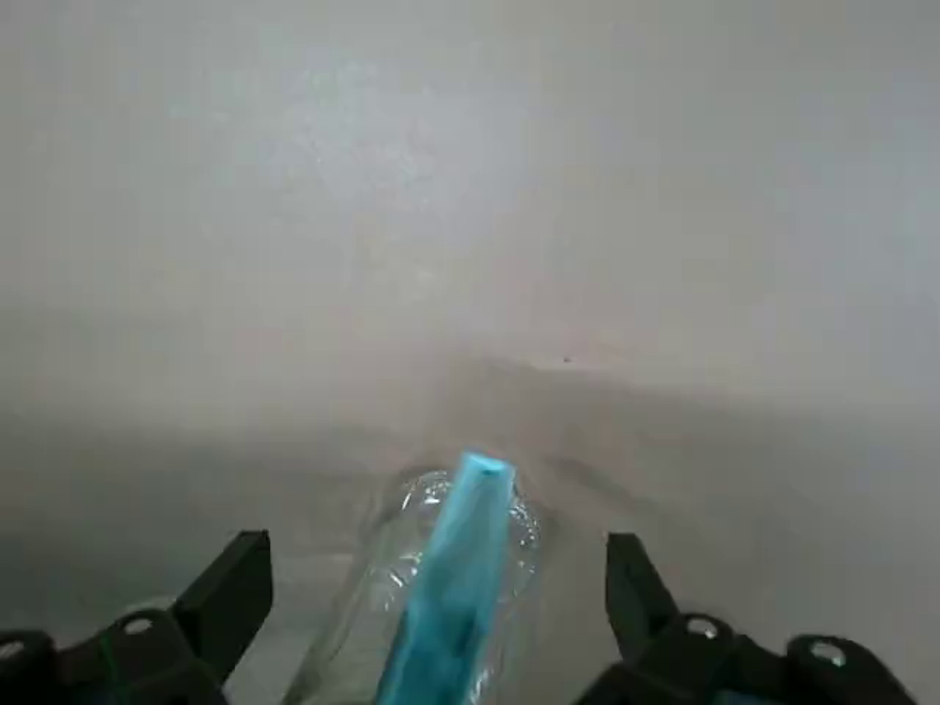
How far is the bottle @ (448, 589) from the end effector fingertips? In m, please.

Roughly 0.081 metres

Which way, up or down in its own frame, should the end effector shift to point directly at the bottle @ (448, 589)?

Down

